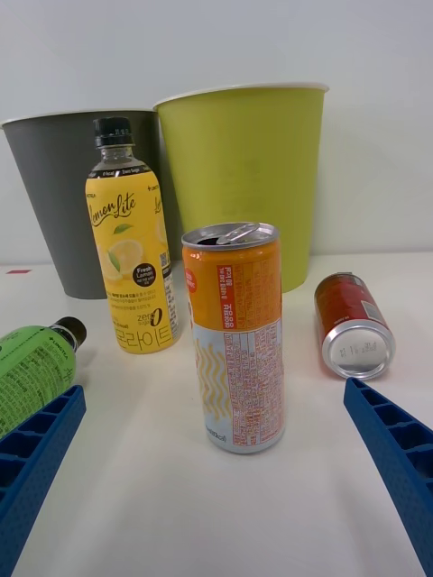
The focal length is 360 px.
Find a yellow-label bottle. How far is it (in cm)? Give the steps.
Pixel: (131, 242)
Edge pixels: (111, 117), (148, 352)
Apparent size = sqrt((148 - 111)**2 + (352 - 117)**2) = 238 px
Real size ~ 20.5 cm
Depth = focal length * real size / apparent size = 360 * 20.5 / 238 = 31.0 cm
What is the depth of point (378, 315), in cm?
26.7
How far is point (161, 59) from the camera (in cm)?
49.3
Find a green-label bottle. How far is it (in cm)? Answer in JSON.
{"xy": [30, 361], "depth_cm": 23.9}
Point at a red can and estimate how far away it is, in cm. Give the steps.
Pixel: (354, 325)
Edge pixels: (318, 331), (385, 322)
Apparent size = sqrt((385 - 318)**2 + (331 - 322)**2) = 68 px
Real size ~ 5.1 cm
Depth = focal length * real size / apparent size = 360 * 5.1 / 68 = 27.0 cm
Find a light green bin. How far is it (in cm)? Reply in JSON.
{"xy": [244, 172], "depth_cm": 37.2}
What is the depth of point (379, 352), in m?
0.26
